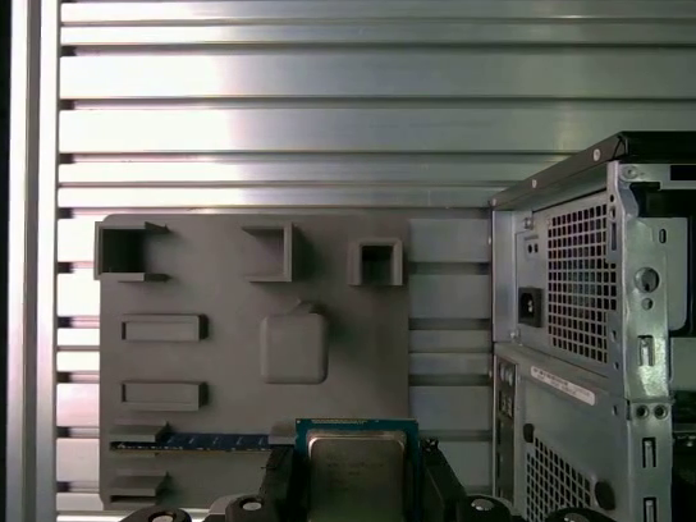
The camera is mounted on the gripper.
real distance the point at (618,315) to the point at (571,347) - 3.2in
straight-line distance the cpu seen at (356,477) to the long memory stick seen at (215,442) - 8.6in
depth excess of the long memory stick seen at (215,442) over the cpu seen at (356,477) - 7.4in
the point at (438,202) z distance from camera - 14.5in
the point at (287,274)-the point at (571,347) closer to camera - the point at (571,347)
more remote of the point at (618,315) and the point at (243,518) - the point at (618,315)
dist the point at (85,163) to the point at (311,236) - 7.0in
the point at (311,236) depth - 14.2in
